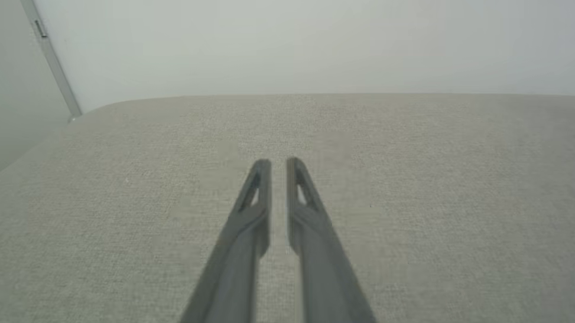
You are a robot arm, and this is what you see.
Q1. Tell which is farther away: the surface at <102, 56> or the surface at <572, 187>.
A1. the surface at <102, 56>

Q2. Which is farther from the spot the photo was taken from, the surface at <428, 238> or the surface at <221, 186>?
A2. the surface at <221, 186>

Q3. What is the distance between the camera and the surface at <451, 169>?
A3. 11.4 in

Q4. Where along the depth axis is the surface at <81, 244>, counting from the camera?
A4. 9.4 in

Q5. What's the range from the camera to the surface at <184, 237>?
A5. 9.4 in

